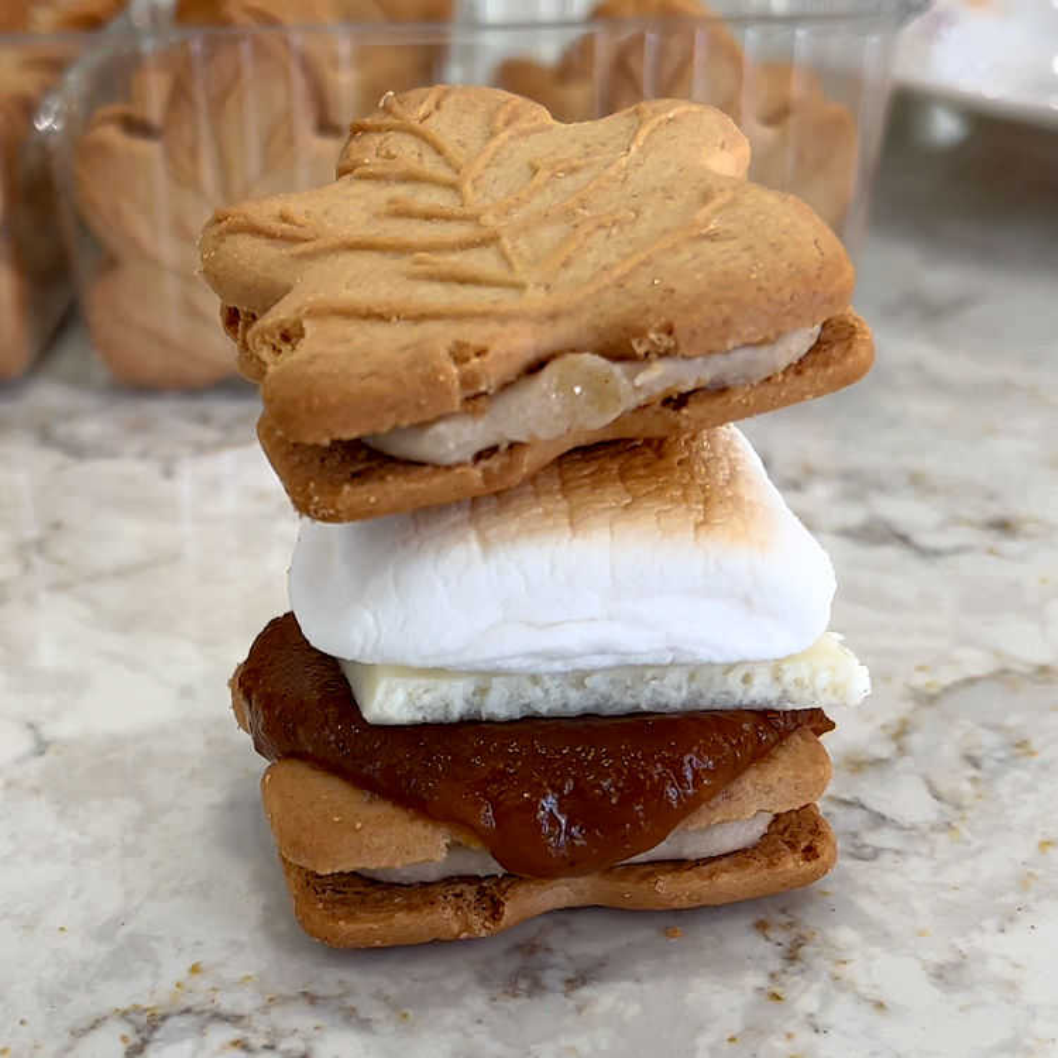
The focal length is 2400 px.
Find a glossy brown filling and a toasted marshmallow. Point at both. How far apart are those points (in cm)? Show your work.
Glossy brown filling: at (512, 762), depth: about 23.2 cm
Toasted marshmallow: at (577, 567), depth: about 22.6 cm
Offset in the image plane: about 2.0 cm
Depth offset = 23.2 - 22.6 = 0.6 cm
Total distance = sqrt(offset in the image plane^2 + depth offset^2) = sqrt(2.0^2 + 0.6^2) = 2.1 cm
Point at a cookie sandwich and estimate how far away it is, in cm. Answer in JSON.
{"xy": [540, 518], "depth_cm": 22.8}
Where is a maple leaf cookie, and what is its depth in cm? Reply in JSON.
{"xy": [518, 295], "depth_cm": 21.5}
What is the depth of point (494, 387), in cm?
21.0
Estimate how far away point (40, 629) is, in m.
0.304
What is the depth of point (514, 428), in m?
0.213
